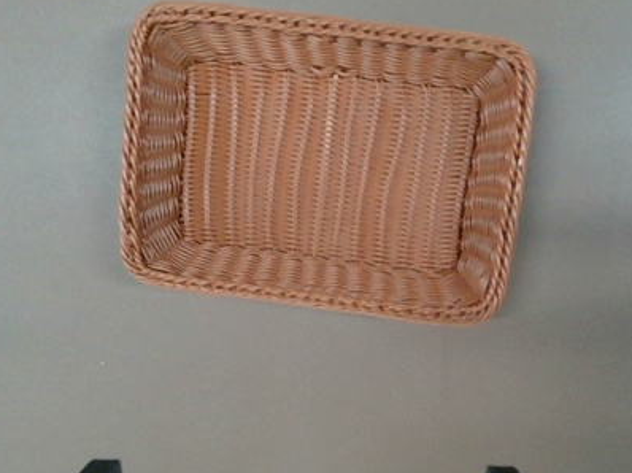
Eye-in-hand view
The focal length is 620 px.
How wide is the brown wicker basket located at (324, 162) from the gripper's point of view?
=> 24.4 centimeters
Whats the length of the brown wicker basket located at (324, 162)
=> 34.6 centimeters
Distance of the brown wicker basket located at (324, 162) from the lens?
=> 58.6 centimeters
